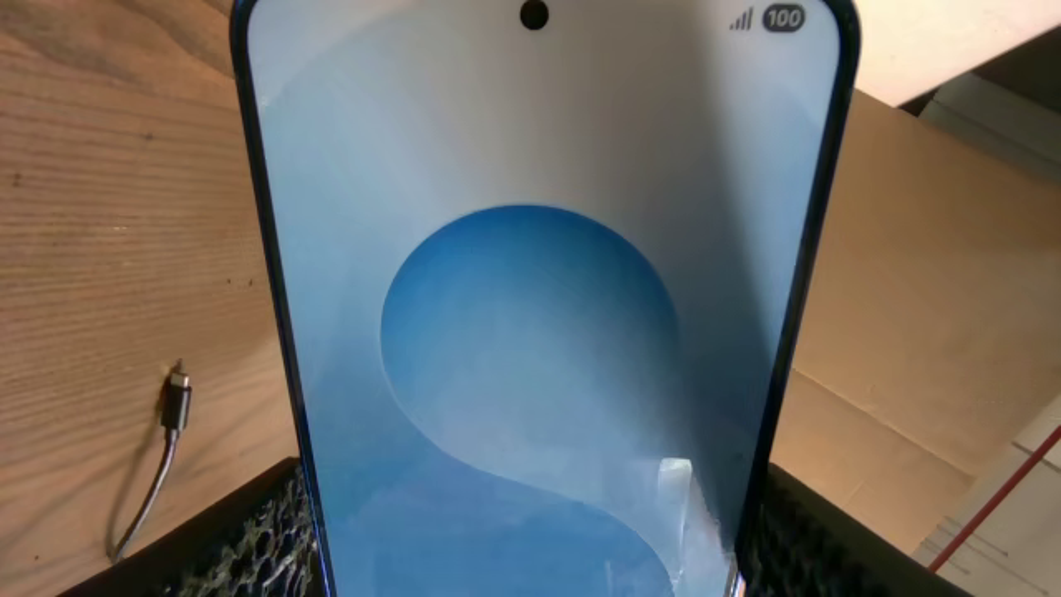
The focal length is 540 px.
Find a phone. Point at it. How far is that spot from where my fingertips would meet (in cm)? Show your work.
Where the fingertips would meet: at (529, 489), depth ≈ 9.5 cm
Phone: at (542, 165), depth ≈ 6.8 cm
Ahead = object depth - fingertip depth = 6.8 - 9.5 = -2.7 cm
Right of the fingertips ≈ 0.2 cm
Down from the fingertips ≈ -5.1 cm
Total distance = √(ahead² + right² + down²) = √((-2.7)² + 0.2² + (-5.1)²) = 5.8 cm
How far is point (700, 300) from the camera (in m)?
0.074
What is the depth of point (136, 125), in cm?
17.4
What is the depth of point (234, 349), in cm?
29.7
